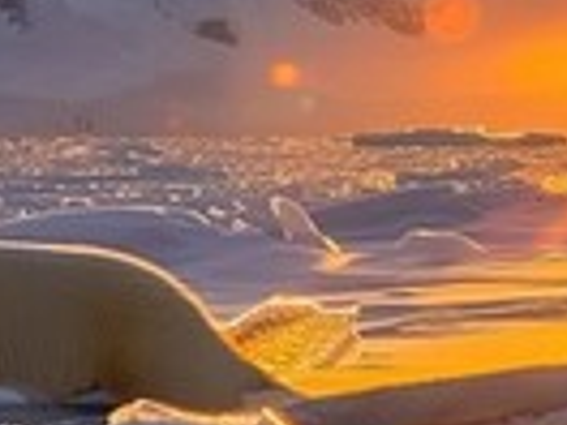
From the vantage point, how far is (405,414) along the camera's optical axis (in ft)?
30.0

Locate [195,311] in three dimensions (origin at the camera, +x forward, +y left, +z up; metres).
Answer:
(9.86, 0.25, -0.28)

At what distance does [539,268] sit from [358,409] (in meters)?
11.5

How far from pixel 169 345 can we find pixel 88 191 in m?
27.7

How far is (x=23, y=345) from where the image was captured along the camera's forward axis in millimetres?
9741

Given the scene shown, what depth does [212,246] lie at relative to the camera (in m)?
21.4

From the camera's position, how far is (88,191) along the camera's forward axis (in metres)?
37.3

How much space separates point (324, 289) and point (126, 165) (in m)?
38.3

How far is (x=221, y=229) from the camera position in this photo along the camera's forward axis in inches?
879

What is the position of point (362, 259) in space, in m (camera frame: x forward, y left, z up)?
(21.71, -0.50, -0.30)

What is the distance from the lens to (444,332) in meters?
13.3

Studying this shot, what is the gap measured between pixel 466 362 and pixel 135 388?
5.37ft

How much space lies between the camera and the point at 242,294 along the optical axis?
17.1 metres

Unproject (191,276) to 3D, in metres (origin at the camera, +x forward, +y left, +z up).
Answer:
(19.21, 0.51, -0.36)

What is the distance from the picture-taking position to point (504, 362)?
10.9 metres

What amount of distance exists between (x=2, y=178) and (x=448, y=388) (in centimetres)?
3493

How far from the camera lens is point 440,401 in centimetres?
935
